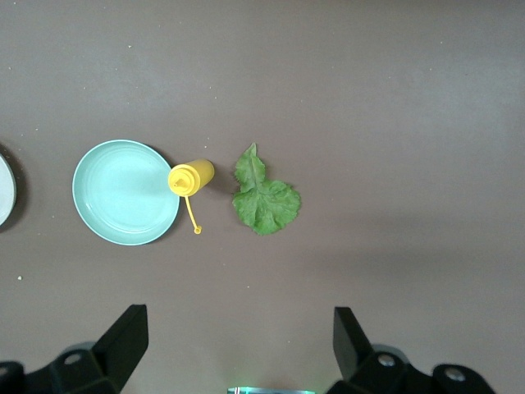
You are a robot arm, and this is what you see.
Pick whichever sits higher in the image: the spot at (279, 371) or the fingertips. The fingertips
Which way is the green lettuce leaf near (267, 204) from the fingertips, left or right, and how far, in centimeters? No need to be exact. 2 cm right
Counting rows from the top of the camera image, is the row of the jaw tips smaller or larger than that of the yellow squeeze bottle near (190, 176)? Larger
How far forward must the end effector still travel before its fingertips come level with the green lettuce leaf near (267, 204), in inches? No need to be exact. 17 in
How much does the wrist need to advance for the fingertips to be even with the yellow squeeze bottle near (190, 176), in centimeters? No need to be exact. 30 cm
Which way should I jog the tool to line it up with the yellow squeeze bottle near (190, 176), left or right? Left
